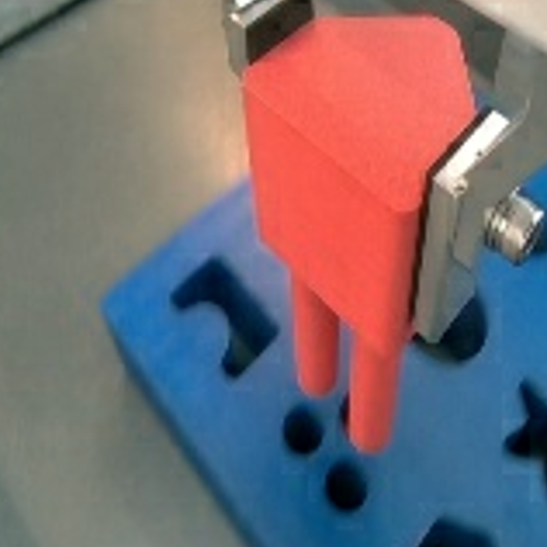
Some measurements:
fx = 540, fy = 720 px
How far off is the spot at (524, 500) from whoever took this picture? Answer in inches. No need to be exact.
About 8 inches

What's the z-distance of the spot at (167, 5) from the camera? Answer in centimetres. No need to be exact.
About 47 centimetres

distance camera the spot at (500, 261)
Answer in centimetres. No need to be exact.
About 27 centimetres

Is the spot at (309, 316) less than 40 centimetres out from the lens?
Yes

